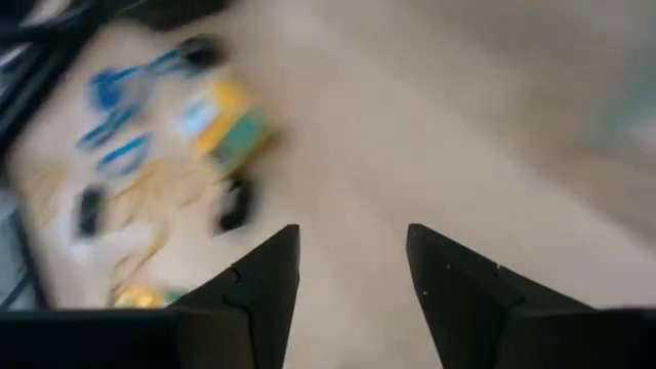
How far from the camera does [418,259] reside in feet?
0.318

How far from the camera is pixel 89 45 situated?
1.523ft

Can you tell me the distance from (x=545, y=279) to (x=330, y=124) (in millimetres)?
184

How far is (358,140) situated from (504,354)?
0.704 feet

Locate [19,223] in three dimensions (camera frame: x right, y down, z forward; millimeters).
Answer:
(-401, 54, 432)

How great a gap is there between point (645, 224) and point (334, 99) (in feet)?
0.713

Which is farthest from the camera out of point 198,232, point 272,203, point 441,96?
point 198,232

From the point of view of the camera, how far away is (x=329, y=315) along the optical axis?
241mm

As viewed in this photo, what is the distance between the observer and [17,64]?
49.2 centimetres

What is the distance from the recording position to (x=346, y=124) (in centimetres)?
27.1

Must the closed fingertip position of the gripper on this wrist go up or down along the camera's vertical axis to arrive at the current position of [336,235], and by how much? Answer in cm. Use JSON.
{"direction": "down", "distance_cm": 2.1}

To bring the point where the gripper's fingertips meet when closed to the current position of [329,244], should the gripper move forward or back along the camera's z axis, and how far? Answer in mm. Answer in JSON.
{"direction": "forward", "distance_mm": 145}

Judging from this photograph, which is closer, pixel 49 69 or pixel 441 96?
pixel 441 96

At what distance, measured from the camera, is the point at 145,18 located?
1.279 ft

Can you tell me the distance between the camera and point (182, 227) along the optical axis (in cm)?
31.7

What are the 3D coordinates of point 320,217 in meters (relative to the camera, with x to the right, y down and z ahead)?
(-0.005, 0.027, 0.262)

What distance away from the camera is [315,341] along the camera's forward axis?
0.241 meters

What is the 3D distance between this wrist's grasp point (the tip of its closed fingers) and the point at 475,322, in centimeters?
4.7

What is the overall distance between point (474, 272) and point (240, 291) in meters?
0.049

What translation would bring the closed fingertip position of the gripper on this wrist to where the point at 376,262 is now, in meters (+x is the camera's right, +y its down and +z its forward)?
(0.025, 0.038, 0.127)

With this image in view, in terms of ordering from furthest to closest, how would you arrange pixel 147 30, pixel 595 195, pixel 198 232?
1. pixel 147 30
2. pixel 198 232
3. pixel 595 195

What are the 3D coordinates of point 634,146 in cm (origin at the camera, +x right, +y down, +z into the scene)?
(17.9, -2.1, 19.2)

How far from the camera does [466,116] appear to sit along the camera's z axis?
0.769 ft

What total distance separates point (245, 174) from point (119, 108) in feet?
0.729

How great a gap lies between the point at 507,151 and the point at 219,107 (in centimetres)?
25.4

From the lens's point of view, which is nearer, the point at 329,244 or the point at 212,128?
the point at 329,244
